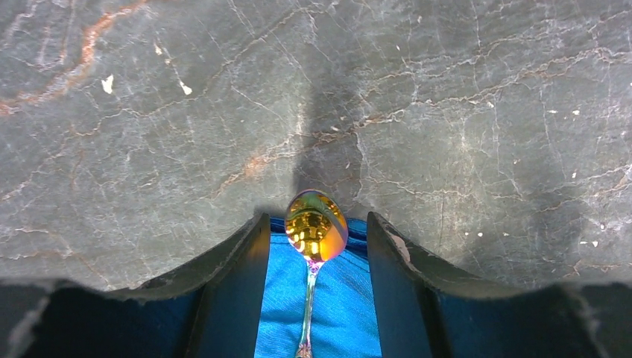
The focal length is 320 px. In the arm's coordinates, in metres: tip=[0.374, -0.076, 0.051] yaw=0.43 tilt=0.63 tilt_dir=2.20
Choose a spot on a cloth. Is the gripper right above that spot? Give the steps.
Cloth: pixel (345, 337)
Going straight down, the gripper lands at: (321, 207)
Offset right in the picture ≈ 0.012 m
Offset up in the picture ≈ -0.088 m
Picture right, in the arm's axes = (cos(yaw), sin(yaw)) = (cos(0.43), sin(0.43)) = (0.909, 0.417)
Picture up, in the arm's axes = (-sin(yaw), cos(yaw)) = (-0.417, 0.909)
Move = offset right * picture right + offset up * picture up = 0.012 * (0.909, 0.417) + (-0.088) * (-0.417, 0.909) = (0.048, -0.075) m
Target = tip + move = (0.374, -0.076) + (0.048, -0.075) = (0.422, -0.151) m
Length of the move = sqrt(0.048^2 + (-0.075)^2) = 0.089 m
Lined up (within 0.02 m)? 0.089 >= 0.02, so no
